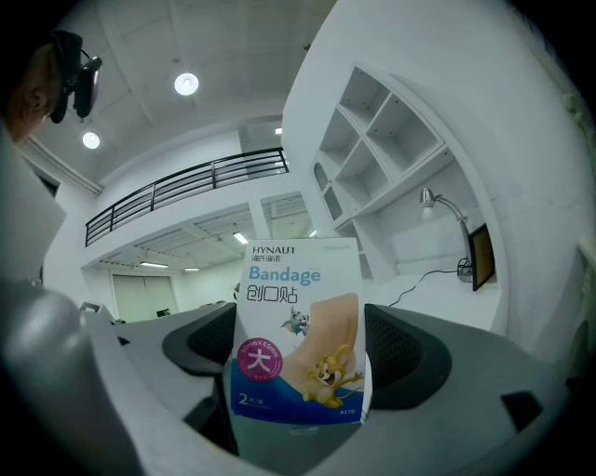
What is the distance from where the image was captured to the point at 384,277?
0.84 meters

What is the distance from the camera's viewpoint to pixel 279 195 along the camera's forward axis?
8.085 feet

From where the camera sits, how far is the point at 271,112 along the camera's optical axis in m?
2.96

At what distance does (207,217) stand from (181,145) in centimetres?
258.5

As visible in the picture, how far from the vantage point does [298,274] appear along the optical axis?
0.279ft

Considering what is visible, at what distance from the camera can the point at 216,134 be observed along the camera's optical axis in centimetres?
291.5

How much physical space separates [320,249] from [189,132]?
446.5 centimetres

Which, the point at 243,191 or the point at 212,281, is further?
the point at 212,281

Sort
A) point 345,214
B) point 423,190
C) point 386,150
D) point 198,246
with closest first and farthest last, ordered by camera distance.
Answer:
point 423,190 → point 386,150 → point 345,214 → point 198,246

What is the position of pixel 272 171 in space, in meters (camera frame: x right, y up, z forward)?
(-0.500, 1.360, 2.740)

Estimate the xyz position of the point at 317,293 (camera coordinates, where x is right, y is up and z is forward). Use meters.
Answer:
(0.012, -0.034, 0.079)

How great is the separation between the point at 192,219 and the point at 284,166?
2.08 metres

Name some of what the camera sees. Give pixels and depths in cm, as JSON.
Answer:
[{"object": "bandage box", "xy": [299, 278], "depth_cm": 8.4}]

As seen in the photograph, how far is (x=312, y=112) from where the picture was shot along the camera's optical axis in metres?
1.28

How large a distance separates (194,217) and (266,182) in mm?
1426

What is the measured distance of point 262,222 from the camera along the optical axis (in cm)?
227.6

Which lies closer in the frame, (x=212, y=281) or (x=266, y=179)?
(x=266, y=179)

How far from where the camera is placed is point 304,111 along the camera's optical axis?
4.628 feet
